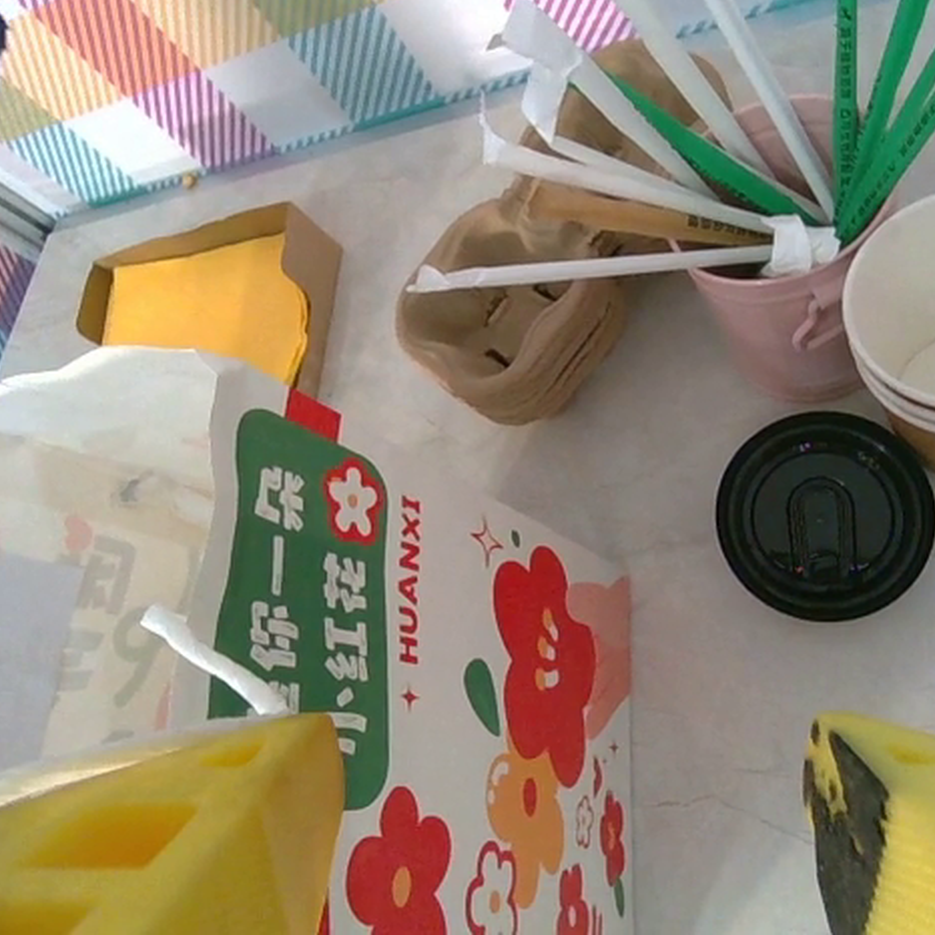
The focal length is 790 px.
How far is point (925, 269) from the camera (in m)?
0.317
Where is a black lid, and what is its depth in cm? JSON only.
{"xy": [823, 512], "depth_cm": 35.2}
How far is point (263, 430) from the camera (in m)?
0.199
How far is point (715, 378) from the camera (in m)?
0.432
